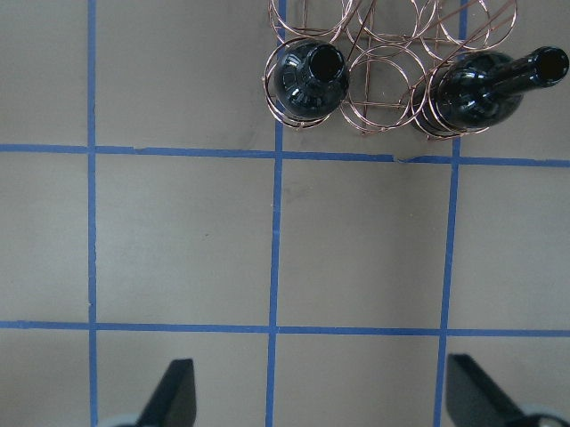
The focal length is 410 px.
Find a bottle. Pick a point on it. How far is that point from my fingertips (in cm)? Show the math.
Where the fingertips would meet: pixel (318, 365), depth ~ 16.0 cm
Bottle: pixel (312, 71), depth ~ 28.9 cm
Forward = object depth - fingertip depth = 28.9 - 16.0 = 12.9 cm
Right of the fingertips ~ 0.5 cm
Down from the fingertips ~ -15.8 cm
Straight-line distance = sqrt(forward**2 + right**2 + down**2) = sqrt(12.9**2 + 0.5**2 + (-15.8)**2) = 20.4 cm
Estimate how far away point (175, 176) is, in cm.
54.2
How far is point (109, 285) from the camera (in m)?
0.55
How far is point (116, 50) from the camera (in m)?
0.53
